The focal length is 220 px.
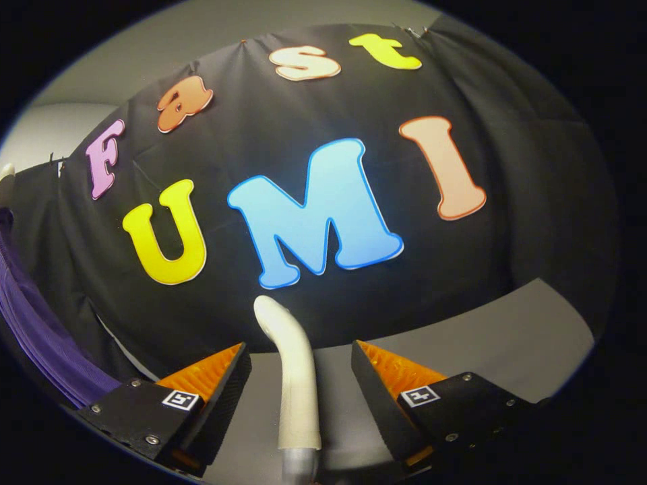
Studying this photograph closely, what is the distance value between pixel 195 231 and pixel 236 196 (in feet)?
0.55

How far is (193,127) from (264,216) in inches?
15.46

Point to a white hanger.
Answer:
[1,180]

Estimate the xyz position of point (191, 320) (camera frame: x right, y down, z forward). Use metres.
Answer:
(-0.414, 0.283, 0.567)

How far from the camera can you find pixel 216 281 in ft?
1.80

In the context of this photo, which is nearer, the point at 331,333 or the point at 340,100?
the point at 340,100

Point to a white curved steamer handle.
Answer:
(297,378)

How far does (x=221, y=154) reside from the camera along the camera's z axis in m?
0.48

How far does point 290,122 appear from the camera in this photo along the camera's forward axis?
0.45 metres

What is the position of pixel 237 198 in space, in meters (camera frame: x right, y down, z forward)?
(-0.207, -0.126, 0.502)

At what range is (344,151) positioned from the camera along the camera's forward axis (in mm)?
448

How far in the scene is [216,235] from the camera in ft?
1.73

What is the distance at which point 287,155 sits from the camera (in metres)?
0.47

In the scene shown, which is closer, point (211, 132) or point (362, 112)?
point (362, 112)

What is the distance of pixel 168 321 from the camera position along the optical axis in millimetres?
562

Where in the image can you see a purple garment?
[28, 316]

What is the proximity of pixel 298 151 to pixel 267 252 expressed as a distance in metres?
0.28

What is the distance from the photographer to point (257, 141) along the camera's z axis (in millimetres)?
469

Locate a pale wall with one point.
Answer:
(42, 135)

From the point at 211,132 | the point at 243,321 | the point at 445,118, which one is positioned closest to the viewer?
the point at 445,118

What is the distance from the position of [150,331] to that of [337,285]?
0.69 m
